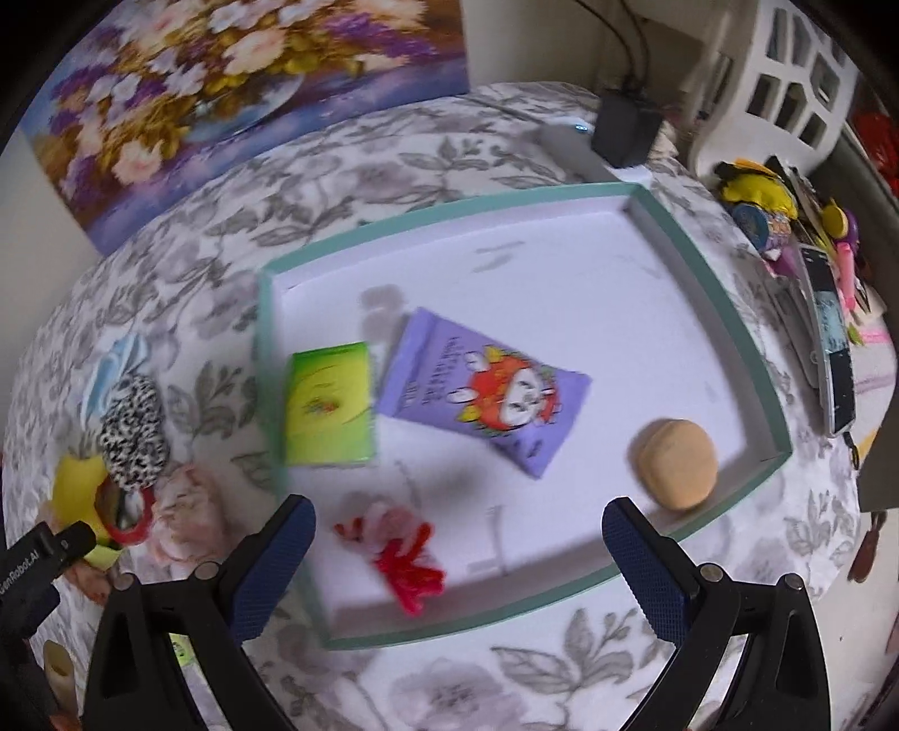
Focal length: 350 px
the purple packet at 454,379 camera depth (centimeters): 17.5
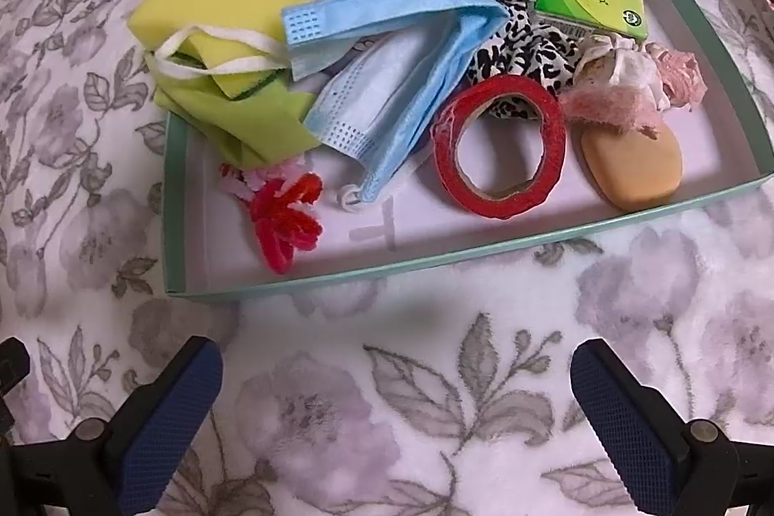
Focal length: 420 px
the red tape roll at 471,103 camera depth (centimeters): 15.8
